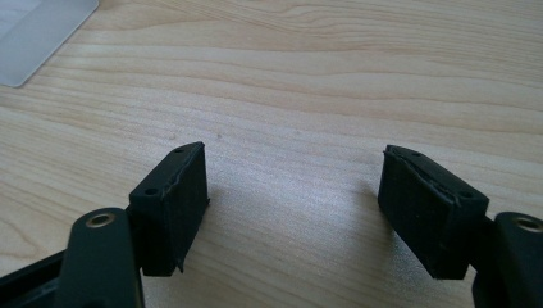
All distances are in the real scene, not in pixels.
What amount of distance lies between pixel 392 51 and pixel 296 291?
12.5 cm

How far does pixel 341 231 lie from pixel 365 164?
30 millimetres

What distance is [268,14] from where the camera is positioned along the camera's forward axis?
0.520ft

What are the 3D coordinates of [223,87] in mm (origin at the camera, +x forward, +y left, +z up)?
(133, 23, 31)

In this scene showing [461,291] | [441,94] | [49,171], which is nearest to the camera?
[461,291]

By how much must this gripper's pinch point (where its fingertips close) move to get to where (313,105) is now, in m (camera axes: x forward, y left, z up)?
(0.016, -0.010, 0.028)

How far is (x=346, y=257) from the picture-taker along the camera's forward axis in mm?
97

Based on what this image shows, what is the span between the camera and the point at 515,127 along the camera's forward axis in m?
0.124

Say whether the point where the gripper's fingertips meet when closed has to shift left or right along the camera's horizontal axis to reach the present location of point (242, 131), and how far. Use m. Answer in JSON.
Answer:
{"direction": "left", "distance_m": 0.021}

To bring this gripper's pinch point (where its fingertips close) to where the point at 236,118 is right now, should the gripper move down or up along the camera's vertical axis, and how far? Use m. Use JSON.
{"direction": "up", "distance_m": 0.022}

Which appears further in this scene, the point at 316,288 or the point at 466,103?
the point at 466,103

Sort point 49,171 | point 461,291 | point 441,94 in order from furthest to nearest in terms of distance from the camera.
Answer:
point 441,94
point 49,171
point 461,291

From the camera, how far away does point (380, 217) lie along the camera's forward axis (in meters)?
0.104

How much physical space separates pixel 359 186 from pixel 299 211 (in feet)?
0.086

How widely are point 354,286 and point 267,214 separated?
0.125 feet

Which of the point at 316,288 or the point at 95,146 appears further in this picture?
the point at 95,146

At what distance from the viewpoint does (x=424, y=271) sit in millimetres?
95

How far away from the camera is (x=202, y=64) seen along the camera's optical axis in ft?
0.458

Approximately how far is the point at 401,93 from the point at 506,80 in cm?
5.5

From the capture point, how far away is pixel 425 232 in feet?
0.233

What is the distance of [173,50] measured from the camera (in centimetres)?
14.4

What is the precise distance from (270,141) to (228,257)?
49mm

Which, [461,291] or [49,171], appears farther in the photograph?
[49,171]

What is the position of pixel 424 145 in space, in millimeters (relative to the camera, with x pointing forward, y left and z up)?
(119, -66, 3)

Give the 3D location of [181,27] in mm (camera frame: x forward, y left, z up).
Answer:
(153, 49, 69)

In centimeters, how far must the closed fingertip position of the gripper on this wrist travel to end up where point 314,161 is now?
1.0

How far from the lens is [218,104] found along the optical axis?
12.8 cm
